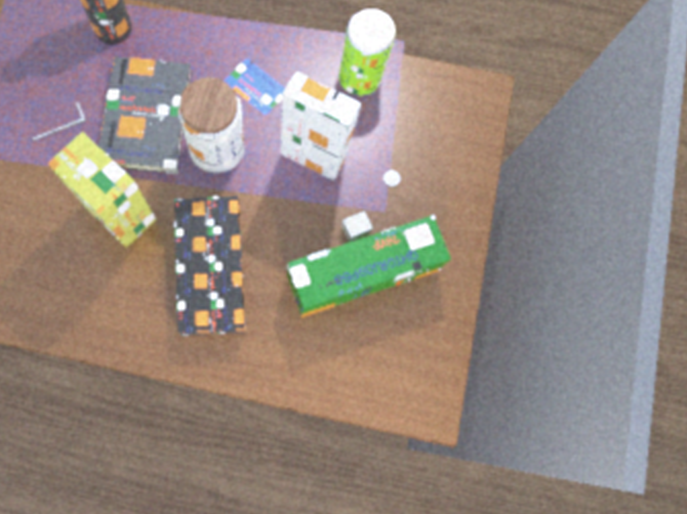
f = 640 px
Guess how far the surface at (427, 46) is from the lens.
191.3 cm
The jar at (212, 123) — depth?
81.2 cm
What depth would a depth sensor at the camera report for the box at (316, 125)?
82.5 cm
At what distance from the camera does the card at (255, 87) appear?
98.5 cm
